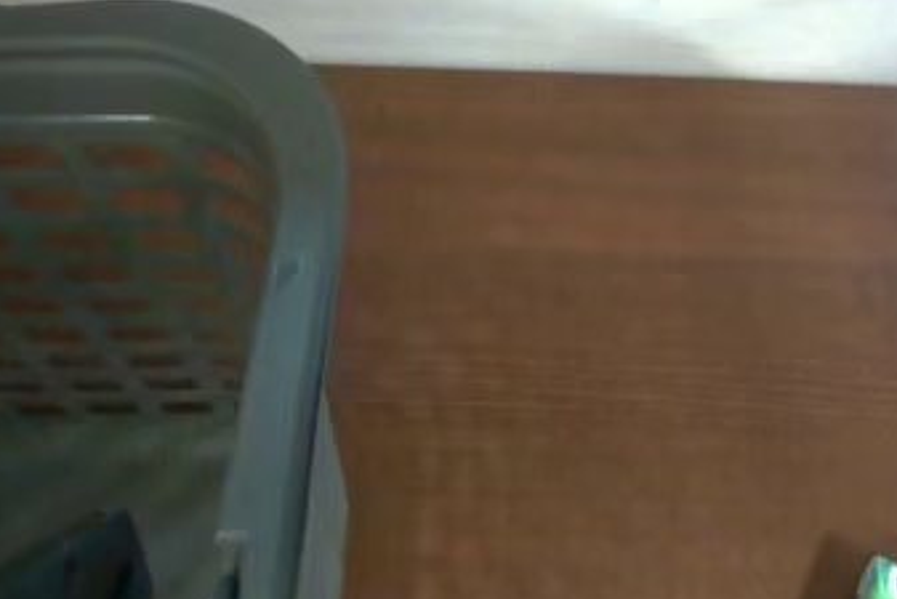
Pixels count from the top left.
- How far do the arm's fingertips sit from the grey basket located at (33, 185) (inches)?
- The grey basket located at (33, 185) is 10.4 inches away.
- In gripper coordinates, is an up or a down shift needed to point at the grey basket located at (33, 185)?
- In the tool frame, pointing straight at the grey basket located at (33, 185) requires the gripper to move down.
